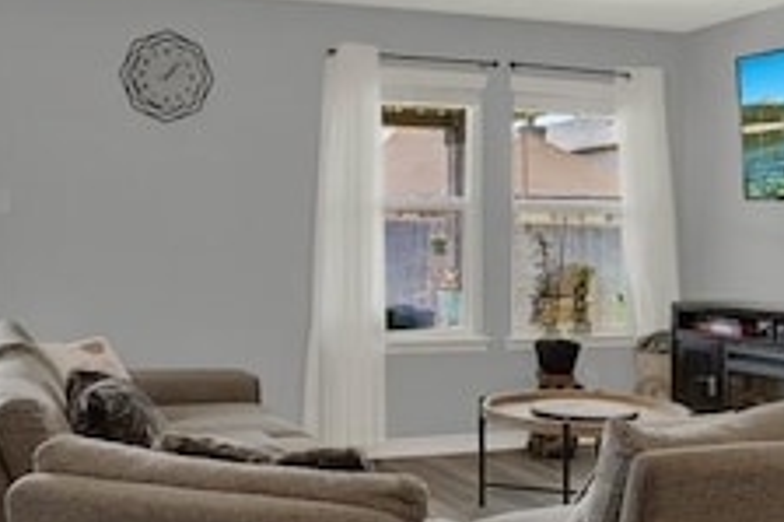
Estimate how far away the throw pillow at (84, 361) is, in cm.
435.2
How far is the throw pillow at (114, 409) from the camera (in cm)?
284.4
